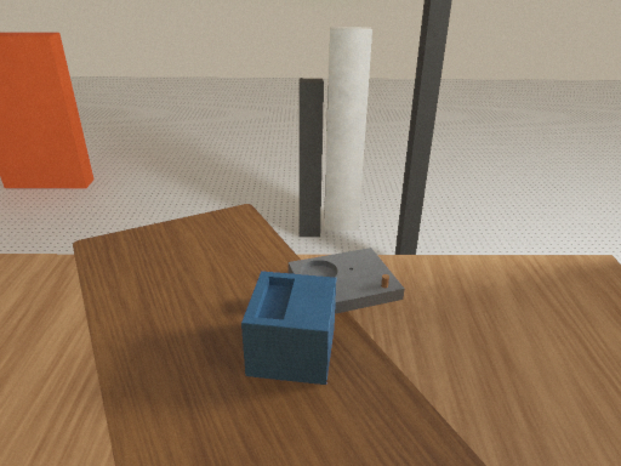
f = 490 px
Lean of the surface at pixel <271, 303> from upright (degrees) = 89
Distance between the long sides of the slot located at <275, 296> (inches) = 1
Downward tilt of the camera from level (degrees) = 31
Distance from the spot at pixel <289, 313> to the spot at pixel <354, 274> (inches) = 6
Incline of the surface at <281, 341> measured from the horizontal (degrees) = 90
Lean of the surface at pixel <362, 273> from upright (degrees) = 90
